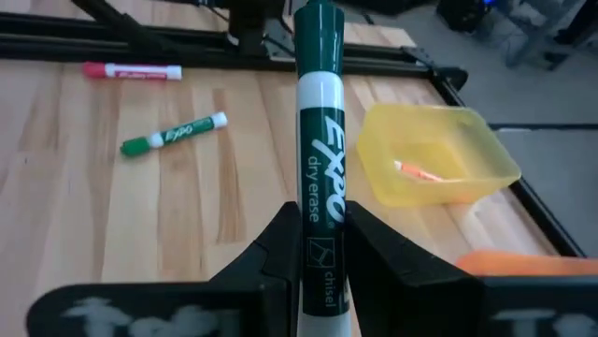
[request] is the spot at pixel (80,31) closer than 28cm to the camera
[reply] no
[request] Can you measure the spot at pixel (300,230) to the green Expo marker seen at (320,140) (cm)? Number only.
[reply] 2.8
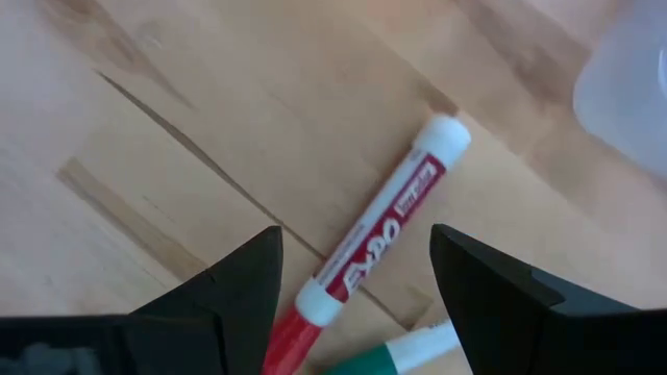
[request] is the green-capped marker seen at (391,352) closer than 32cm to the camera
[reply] yes
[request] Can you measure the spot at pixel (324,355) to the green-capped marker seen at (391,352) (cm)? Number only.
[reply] 2.8
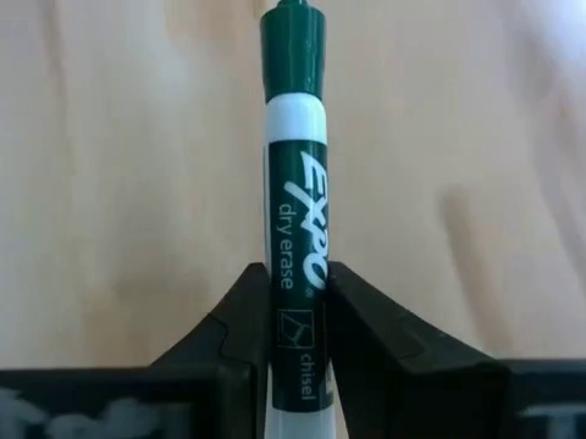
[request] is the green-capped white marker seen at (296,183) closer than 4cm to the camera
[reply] no
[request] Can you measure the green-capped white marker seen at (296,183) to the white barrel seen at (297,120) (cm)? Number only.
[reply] 1.5
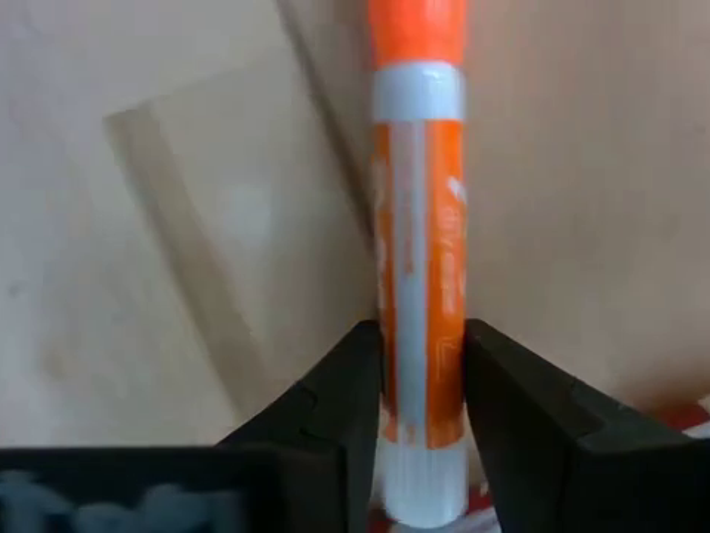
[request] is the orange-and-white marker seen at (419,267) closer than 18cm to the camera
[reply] yes
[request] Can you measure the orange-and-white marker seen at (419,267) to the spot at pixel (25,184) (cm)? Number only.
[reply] 8.6
